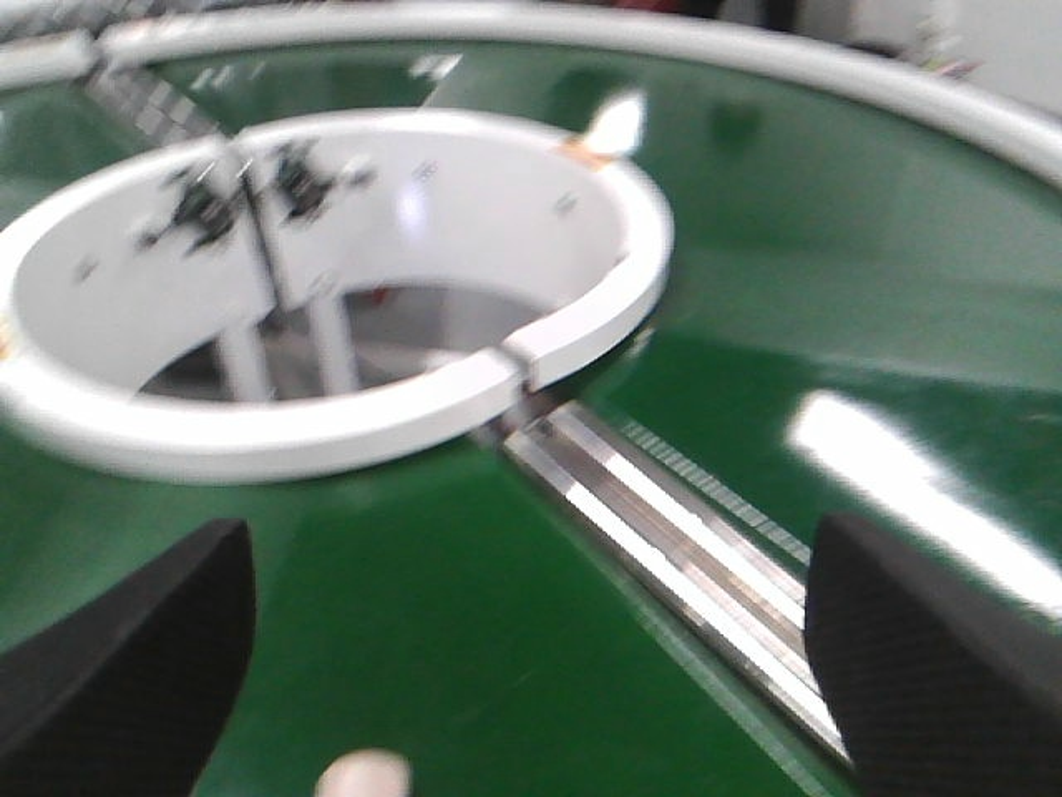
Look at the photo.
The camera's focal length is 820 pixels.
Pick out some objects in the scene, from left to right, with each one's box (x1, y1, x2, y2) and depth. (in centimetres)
small white knob: [339, 154, 377, 189], 102.3 cm
silver metal rail: [503, 402, 848, 762], 50.1 cm

